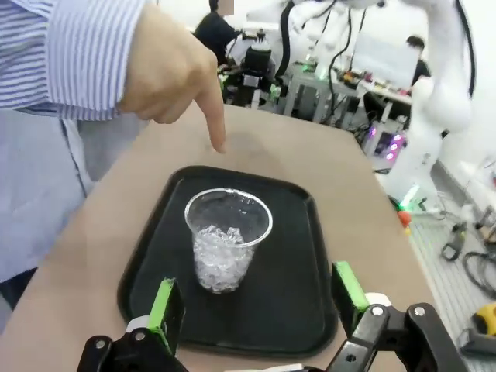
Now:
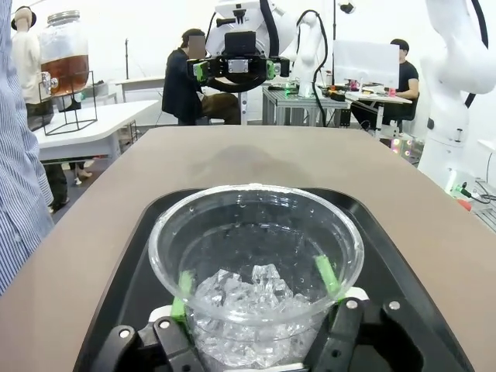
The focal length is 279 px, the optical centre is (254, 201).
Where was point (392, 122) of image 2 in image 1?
[400, 117]
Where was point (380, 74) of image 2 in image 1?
[394, 72]
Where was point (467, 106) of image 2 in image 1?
[442, 137]
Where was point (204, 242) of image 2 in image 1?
[208, 211]
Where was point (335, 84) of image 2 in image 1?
[352, 70]
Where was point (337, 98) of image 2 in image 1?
[350, 85]
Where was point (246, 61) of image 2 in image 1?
[257, 79]
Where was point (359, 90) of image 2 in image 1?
[372, 82]
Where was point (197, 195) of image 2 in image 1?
[205, 191]
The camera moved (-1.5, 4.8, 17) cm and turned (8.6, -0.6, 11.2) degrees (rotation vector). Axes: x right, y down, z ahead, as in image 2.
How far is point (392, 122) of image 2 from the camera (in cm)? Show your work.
Match in image 1: (400, 117)
Lens distortion: too large to triangulate
Estimated depth ≈ 255.8 cm
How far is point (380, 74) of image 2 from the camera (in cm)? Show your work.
Match in image 1: (394, 72)
Lens distortion: too large to triangulate
Estimated depth ≈ 201.1 cm
